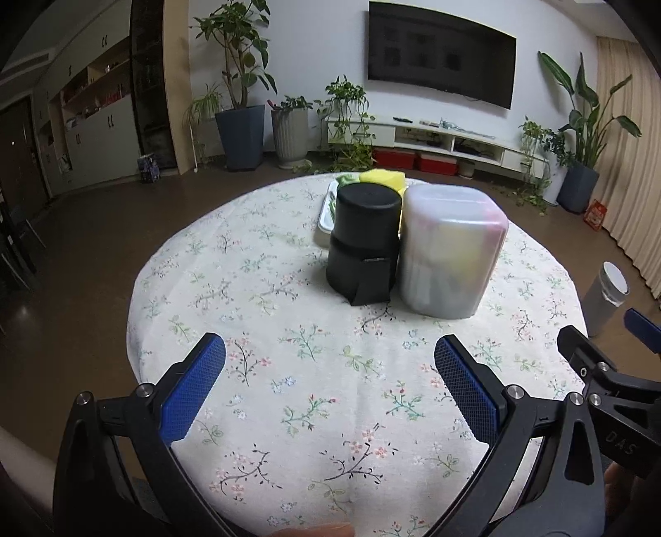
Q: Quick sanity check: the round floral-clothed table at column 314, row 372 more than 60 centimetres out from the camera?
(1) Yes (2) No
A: (2) No
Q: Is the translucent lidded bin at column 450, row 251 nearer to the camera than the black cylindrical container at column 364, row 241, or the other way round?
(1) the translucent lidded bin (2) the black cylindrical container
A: (1) the translucent lidded bin
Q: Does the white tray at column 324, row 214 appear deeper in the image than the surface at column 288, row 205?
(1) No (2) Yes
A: (1) No
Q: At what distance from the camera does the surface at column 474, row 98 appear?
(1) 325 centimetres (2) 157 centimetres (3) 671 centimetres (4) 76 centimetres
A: (2) 157 centimetres
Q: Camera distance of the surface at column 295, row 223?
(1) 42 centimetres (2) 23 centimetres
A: (1) 42 centimetres
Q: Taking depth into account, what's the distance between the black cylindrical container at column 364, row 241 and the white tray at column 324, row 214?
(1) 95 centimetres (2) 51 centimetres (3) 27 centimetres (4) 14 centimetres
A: (4) 14 centimetres
